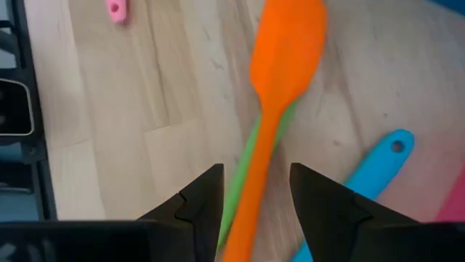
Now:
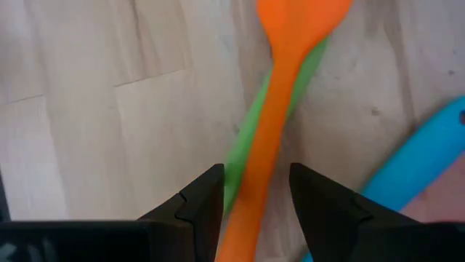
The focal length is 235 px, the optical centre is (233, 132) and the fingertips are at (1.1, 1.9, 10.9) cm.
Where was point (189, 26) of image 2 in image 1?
[201, 87]
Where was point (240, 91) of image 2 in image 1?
[238, 132]
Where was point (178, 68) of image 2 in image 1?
[192, 117]
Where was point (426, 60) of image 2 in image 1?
[368, 106]
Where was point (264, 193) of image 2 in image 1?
[259, 205]
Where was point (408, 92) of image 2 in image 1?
[358, 129]
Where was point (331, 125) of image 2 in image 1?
[306, 154]
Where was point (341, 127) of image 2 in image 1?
[313, 156]
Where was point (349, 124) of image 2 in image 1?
[319, 153]
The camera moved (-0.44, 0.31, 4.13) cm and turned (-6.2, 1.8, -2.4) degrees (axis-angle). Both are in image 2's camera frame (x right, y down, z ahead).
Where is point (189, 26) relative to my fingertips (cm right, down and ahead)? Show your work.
Same point in image 1: (201, 87)
Lens distortion: small
With the camera's turn undone = (201, 87) rotated by (6.2, -1.8, 2.4) degrees = (195, 58)
Shift in y = 58 - 26 = 32 px
Pixels from centre = 58 - 132 = -74 px
Depth = (focal length × move down - pixels from centre × move ahead) / shift = (235 × 0.31 - (-74) × 4.13) / 32 = (72.85 - (-305.62)) / 32 = 378.47 / 32 = 11.8 cm
Right of the camera = (x - centre x) × depth / focal length = (189 - 233) × 11.8 / 235 = -2.2 cm
Down from the camera = (y - centre y) × depth / focal length = (26 - 132) × 11.8 / 235 = -5.3 cm
From the fingertips = (right, down, depth) - fingertips = (-2.2, -5.3, 11.8) - (1.1, 1.9, 10.9) = (-3.3, -7.2, 0.9) cm
Is that point where the fingertips would close? no
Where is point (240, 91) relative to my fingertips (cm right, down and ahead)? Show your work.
Same point in image 1: (238, 132)
Lens distortion: small
With the camera's turn undone = (238, 132) rotated by (6.2, -1.8, 2.4) degrees = (231, 107)
Shift in y = 107 - 91 = 16 px
Pixels from centre = 107 - 132 = -25 px
Depth = (focal length × move down - pixels from centre × move ahead) / shift = (235 × 0.31 - (-25) × 4.13) / 16 = (72.85 - (-103.25)) / 16 = 176.1 / 16 = 11.0 cm
Right of the camera = (x - centre x) × depth / focal length = (240 - 233) × 11.0 / 235 = 0.3 cm
Down from the camera = (y - centre y) × depth / focal length = (91 - 132) × 11.0 / 235 = -1.9 cm
From the fingertips = (right, down, depth) - fingertips = (0.3, -1.9, 11.0) - (1.1, 1.9, 10.9) = (-0.8, -3.8, 0.1) cm
Is that point where the fingertips would close? no
